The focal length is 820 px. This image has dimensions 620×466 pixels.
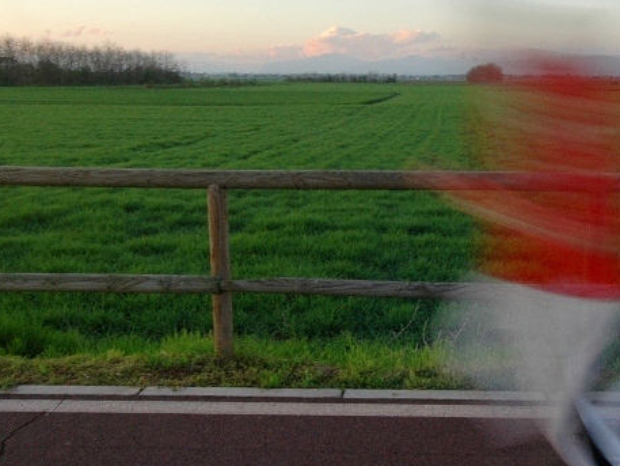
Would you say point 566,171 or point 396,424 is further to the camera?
point 396,424

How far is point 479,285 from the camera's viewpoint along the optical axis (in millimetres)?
4394

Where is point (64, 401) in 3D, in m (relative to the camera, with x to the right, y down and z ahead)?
(-1.29, 0.90, 4.51)

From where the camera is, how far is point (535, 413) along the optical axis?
413cm

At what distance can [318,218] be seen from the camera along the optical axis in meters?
11.5

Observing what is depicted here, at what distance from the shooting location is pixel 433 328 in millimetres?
6381

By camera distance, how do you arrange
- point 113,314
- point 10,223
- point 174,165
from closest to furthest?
point 113,314 < point 10,223 < point 174,165

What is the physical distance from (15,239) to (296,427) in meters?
7.29

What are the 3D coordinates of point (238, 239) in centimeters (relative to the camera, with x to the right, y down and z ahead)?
(-86, 9, 1019)

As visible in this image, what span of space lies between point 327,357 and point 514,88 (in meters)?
2.98

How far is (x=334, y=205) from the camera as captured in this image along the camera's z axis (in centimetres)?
1302

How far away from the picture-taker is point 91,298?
7606 mm

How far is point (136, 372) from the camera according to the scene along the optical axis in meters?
4.89

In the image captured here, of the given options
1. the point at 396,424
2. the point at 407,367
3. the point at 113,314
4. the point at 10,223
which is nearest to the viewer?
the point at 396,424

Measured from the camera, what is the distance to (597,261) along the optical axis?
2669mm

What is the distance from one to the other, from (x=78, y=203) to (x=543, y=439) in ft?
36.0

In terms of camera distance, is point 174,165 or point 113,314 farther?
point 174,165

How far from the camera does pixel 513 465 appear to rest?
359 centimetres

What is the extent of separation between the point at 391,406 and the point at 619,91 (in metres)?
2.35

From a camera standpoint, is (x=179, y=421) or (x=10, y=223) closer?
(x=179, y=421)

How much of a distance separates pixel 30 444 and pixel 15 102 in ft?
172

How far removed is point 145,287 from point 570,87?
318cm

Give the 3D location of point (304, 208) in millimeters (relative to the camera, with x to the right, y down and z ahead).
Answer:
(-64, -371, 12688)
